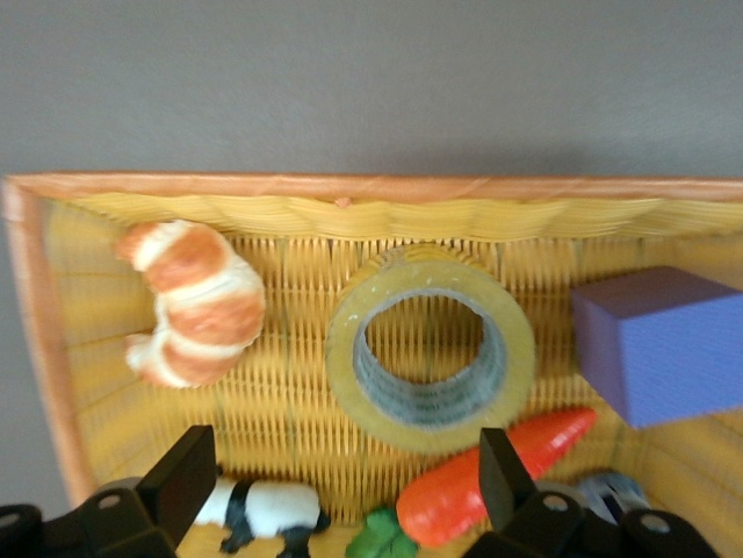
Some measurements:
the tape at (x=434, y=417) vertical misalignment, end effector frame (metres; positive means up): -0.023
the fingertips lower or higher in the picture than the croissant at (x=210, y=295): lower
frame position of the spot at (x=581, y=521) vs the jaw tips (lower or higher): lower
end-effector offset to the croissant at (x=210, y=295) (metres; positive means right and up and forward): -0.076, +0.050, +0.076
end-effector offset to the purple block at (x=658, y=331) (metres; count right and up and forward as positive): +0.147, +0.034, +0.055
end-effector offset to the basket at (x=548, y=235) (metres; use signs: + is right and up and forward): +0.111, +0.082, +0.104
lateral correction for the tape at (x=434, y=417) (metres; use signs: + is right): +0.045
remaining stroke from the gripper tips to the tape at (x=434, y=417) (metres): 0.094
